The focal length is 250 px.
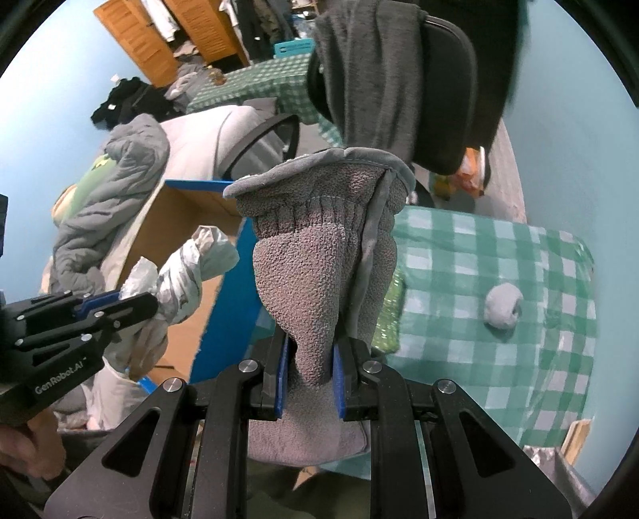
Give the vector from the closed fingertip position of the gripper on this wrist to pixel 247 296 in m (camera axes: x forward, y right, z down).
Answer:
(0.185, -0.082, 0.012)

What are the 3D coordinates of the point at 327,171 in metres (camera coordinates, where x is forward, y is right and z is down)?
(0.095, 0.007, -0.035)

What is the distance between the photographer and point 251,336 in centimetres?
34.1

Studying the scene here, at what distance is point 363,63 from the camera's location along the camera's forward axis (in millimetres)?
405

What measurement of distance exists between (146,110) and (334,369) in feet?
6.955

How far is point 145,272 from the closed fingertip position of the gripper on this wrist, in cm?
12.2

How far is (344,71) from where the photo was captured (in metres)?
0.454

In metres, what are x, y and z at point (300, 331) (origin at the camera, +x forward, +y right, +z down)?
(0.092, -0.003, 0.028)

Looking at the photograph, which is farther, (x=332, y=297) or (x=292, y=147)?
(x=292, y=147)

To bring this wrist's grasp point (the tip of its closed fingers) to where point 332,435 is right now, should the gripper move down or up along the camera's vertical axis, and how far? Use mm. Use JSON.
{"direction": "down", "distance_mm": 53}

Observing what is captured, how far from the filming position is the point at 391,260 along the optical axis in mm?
112

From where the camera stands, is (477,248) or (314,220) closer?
(314,220)

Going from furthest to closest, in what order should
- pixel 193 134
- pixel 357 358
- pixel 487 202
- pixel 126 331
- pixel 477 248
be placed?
pixel 193 134
pixel 487 202
pixel 477 248
pixel 126 331
pixel 357 358

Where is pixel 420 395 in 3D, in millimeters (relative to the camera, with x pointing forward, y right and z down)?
(66, 36, 45)

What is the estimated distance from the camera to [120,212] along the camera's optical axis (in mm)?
899

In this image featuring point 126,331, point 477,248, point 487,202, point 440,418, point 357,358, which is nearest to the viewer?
point 440,418

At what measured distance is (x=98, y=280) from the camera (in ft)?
2.918

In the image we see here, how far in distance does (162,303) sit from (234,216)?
11.81 inches

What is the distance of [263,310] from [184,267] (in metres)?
0.201

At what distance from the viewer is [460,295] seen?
27.6 centimetres

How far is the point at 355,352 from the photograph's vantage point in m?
0.088

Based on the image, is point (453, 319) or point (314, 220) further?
point (453, 319)

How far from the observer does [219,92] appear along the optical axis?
1.407 m

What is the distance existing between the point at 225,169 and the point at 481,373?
2.266ft

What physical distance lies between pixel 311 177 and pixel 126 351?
6.57 inches

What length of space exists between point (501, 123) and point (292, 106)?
121.8cm

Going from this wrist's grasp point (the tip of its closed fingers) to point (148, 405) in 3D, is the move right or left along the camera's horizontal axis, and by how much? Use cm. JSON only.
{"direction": "left", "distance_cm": 4.9}
